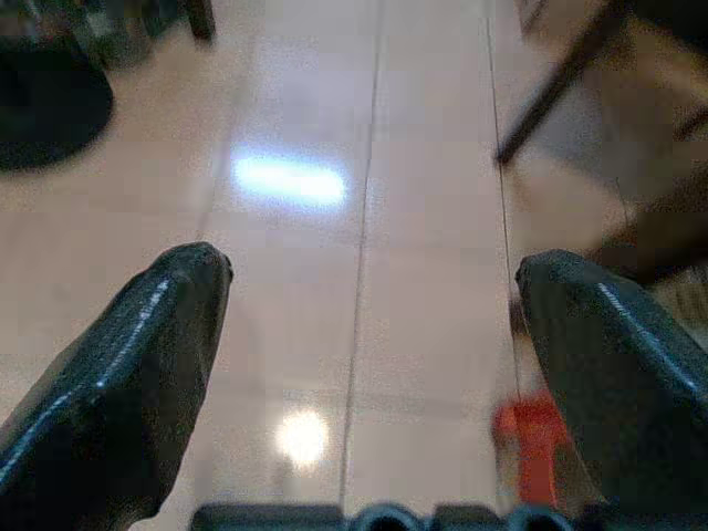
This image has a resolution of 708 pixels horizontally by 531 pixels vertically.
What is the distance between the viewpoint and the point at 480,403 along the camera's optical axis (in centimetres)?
76.9

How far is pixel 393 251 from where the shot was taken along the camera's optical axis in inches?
33.68

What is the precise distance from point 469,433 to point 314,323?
31.6 cm

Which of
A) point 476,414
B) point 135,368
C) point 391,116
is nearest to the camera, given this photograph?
point 135,368

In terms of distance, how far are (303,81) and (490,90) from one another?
447 mm

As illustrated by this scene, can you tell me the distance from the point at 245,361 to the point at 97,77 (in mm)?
624

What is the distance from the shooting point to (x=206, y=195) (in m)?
0.836

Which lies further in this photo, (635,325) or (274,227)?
(274,227)

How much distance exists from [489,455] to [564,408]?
2.408 ft

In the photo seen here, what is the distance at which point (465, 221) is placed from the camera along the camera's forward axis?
90.7cm

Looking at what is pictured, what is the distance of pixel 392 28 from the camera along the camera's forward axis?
3.592 feet

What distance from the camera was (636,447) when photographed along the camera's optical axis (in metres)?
0.065

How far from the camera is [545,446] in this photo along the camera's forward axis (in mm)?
576

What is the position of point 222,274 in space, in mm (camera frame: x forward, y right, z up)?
(96, -28, -3)

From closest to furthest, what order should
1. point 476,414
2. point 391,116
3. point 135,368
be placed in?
point 135,368, point 476,414, point 391,116

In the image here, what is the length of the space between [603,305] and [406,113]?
0.981 metres

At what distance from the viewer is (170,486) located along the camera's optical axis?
7.3cm

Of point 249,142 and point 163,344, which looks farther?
point 249,142

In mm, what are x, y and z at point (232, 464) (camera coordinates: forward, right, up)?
(659, -180, -299)

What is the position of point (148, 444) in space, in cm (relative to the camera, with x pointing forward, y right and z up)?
(6.5, -3.0, -2.7)

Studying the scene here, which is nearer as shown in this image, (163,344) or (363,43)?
(163,344)

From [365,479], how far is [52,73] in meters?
0.916

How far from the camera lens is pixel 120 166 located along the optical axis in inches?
32.79
